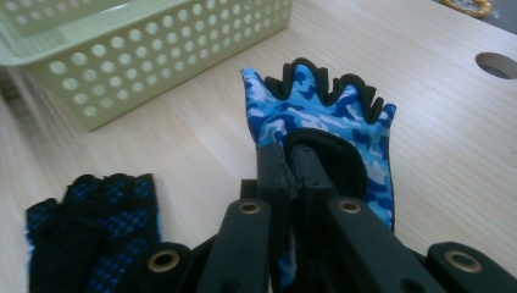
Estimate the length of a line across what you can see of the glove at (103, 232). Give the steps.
True size: about 8.7 cm
Edge pixels: (27, 235), (157, 231)
Apparent size = sqrt((157 - 27)^2 + (235 - 231)^2) = 130 px
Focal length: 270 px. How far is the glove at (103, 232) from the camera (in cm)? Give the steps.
Depth = focal length * true size / apparent size = 270 * 8.7 / 130 = 18.1 cm
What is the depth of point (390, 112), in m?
0.142
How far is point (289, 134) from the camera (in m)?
0.104
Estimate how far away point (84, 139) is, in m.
0.238
